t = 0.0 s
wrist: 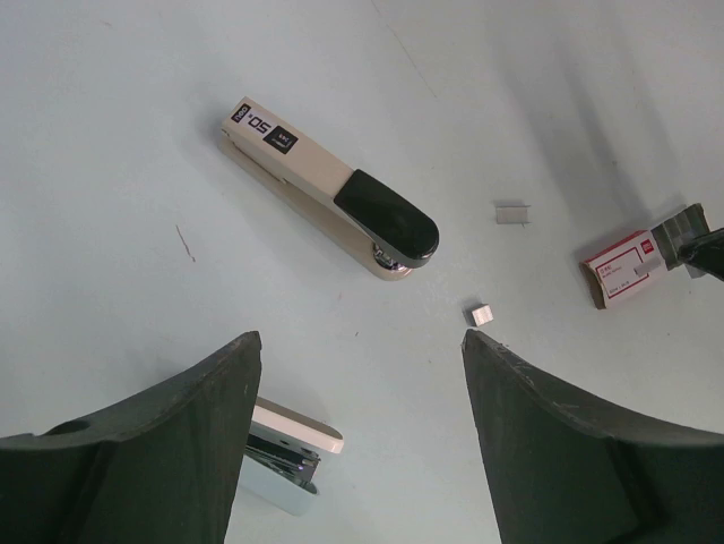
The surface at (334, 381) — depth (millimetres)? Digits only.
290

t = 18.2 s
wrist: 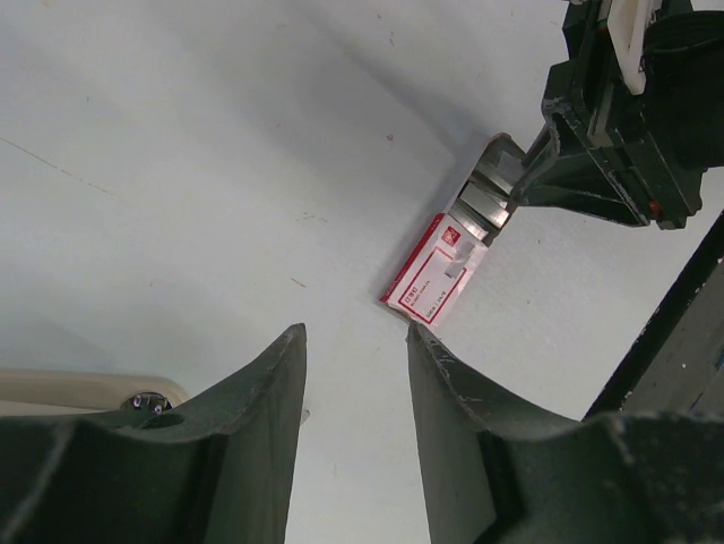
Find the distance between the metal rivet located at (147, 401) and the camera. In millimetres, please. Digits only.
228

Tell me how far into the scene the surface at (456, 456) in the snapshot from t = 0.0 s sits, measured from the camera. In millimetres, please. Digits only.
307

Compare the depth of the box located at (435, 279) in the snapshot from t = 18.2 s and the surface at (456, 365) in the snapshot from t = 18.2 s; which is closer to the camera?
surface at (456, 365) in the snapshot from t = 18.2 s

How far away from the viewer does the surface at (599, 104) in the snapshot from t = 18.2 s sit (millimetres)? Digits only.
159

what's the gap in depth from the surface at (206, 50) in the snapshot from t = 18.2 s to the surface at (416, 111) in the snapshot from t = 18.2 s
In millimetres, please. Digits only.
35

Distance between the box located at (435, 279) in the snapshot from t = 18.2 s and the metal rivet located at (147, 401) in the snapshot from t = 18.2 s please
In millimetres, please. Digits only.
172

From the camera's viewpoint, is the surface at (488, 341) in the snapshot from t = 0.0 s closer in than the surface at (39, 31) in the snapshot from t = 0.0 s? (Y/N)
Y

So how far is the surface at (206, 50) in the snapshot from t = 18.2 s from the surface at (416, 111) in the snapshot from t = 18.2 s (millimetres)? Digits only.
120

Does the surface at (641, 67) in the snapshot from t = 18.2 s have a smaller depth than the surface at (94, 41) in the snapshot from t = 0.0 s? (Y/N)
Y

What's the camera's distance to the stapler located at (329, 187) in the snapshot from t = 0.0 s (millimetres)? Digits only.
247

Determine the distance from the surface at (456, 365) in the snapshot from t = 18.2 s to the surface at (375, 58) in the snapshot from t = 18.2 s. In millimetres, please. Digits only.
207

